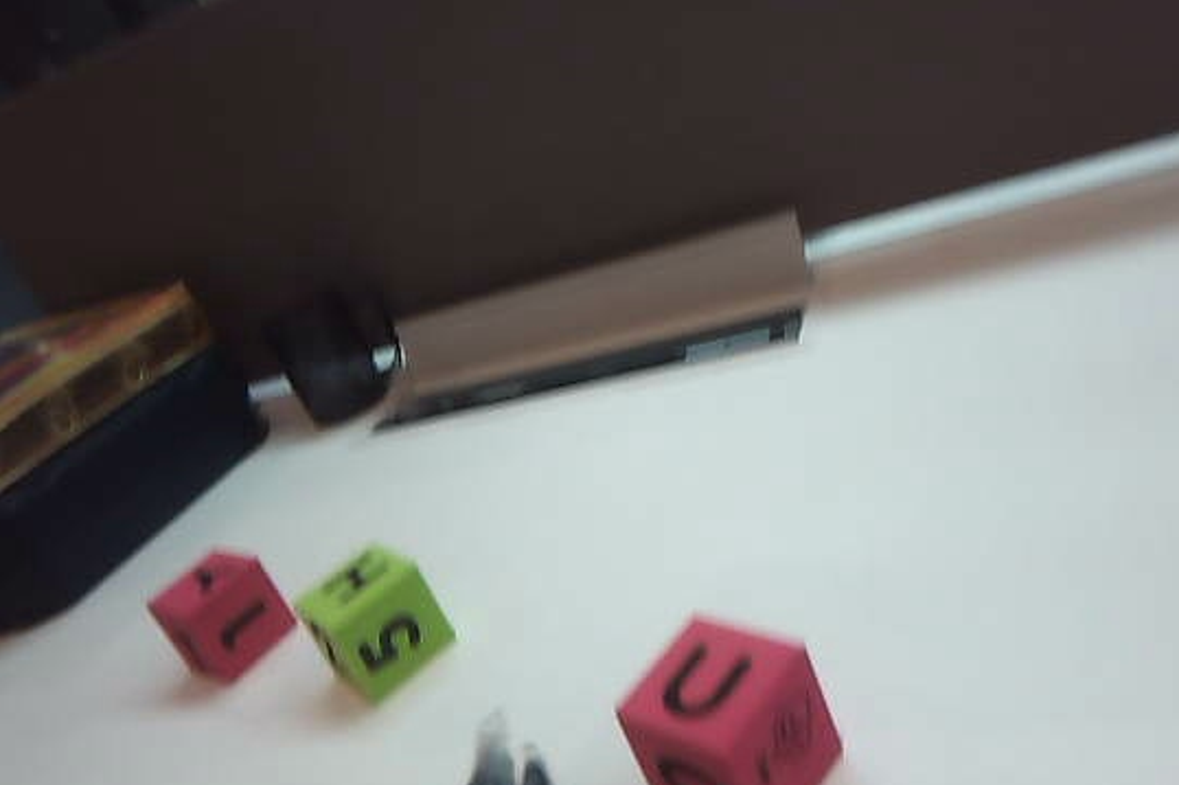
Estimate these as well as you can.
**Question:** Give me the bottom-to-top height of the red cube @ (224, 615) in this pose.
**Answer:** 5.3 cm.

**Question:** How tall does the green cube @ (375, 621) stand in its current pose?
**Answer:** 5.1 cm.

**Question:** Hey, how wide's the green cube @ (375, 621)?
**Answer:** 5.8 cm.

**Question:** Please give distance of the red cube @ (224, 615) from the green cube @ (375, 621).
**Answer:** 12.5 cm.

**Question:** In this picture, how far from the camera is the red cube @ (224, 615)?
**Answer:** 56.3 cm.

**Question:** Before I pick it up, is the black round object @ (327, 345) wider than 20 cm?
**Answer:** No.

